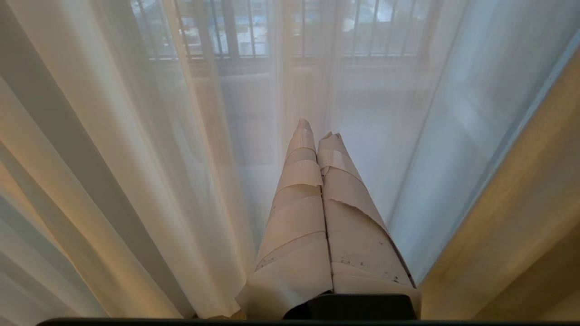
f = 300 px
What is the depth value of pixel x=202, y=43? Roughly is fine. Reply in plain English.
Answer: 49 centimeters or so.
